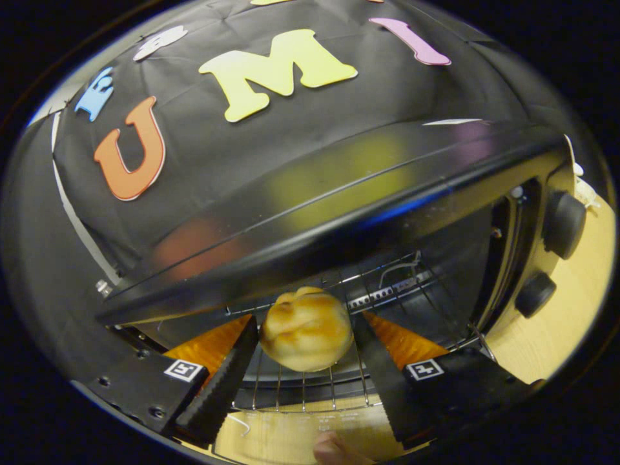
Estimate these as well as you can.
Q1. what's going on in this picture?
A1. a two-fingered gripper is holding a golden bread roll at a toaster oven with a wire rack, with colourful letters on a black surface behind it.

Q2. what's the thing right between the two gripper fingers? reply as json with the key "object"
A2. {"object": "bread roll"}

Q3. Please determine how far apart the toaster oven at (342,213) and the golden bread roll at (307,329) are. Reply in plain English.
A3. Roughly 9.1 cm in a straight line.

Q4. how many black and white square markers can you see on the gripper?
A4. there are two square markers on the gripper.

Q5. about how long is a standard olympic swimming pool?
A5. 50 metres

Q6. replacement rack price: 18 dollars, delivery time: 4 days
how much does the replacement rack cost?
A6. the replacement rack costs 18 dollars.

